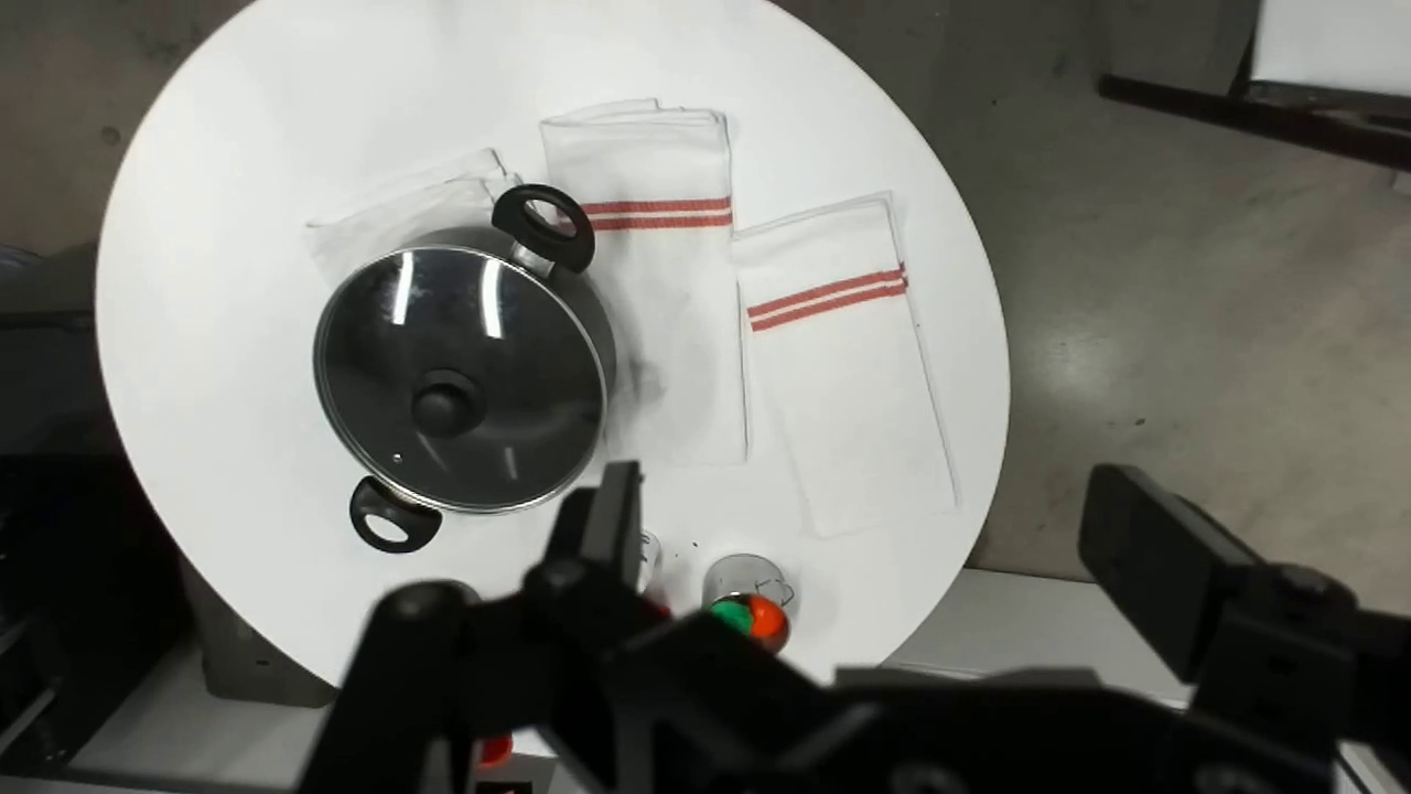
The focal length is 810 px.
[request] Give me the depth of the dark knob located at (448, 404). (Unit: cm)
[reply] About 62.5 cm
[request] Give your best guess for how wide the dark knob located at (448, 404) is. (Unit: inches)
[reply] About 2.1 in
